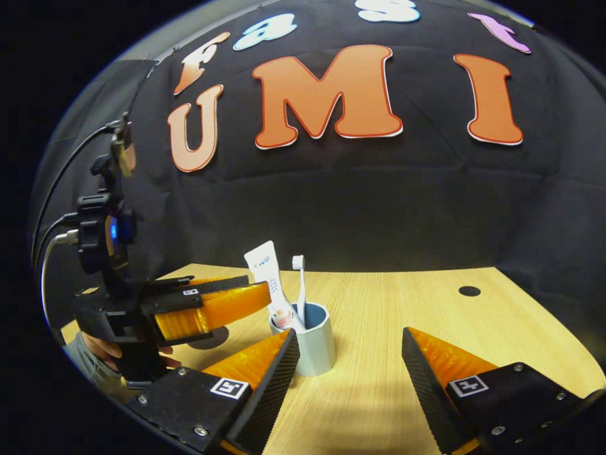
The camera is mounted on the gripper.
depth of point (328, 156): 44.1 centimeters.
farther object (point (193, 260) | point (473, 150)): Point (193, 260).
point (262, 185) distance from viewpoint: 52.2 centimeters.
